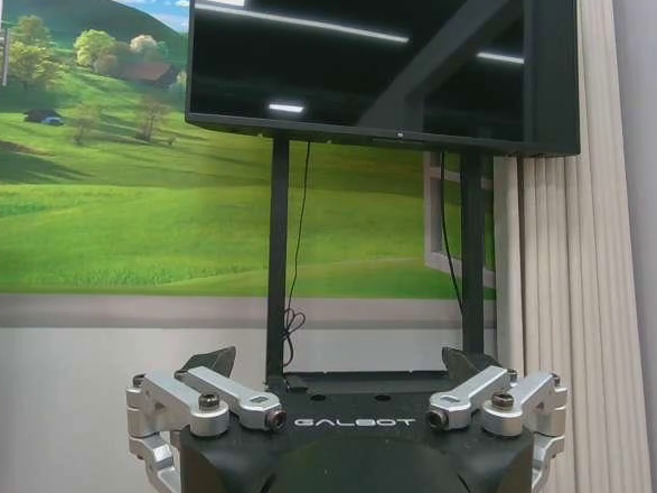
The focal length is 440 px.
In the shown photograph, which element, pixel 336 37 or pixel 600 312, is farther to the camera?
pixel 600 312

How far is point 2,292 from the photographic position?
107.2 centimetres

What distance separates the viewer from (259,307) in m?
1.171

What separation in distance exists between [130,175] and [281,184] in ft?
1.377

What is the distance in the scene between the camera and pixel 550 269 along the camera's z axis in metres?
1.159

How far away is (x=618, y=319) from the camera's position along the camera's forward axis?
1.169m

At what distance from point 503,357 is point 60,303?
1.148m

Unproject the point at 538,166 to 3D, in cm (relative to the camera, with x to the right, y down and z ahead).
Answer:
(56.4, -21.5, 118.9)

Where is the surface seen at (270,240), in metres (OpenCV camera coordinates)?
(-0.143, -0.015, 1.069)

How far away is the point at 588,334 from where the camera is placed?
1.153m

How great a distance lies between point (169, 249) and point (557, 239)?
1031 mm

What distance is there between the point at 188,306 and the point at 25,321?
404 mm

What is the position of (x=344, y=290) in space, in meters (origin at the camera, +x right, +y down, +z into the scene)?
(0.042, 0.122, 1.211)

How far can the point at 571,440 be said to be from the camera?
1083mm

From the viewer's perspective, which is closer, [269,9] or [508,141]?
[269,9]

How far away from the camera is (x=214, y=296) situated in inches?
45.50

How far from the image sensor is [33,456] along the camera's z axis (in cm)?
104.9

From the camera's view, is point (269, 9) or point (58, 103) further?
point (58, 103)

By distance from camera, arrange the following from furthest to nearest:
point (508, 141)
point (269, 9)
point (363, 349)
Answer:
point (363, 349), point (508, 141), point (269, 9)

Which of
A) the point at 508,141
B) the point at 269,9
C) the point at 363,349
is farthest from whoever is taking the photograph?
the point at 363,349

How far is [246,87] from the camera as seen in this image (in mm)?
959

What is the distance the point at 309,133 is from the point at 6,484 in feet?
3.686

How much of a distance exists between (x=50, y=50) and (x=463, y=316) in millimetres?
1304
